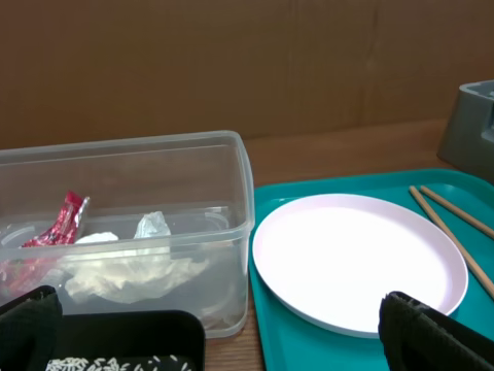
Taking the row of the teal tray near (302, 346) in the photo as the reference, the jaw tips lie above it.
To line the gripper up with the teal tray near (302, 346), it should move 2.5 inches right and 6.1 inches down.
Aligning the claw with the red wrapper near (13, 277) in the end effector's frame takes 5.8 inches left and 3.6 inches down.
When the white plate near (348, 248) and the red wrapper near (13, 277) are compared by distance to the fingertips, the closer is the red wrapper.
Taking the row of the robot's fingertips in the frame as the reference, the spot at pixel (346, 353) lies below it.
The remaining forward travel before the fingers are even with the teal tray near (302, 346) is 4.2 inches.
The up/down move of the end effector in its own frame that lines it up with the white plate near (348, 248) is 5.3 inches down.
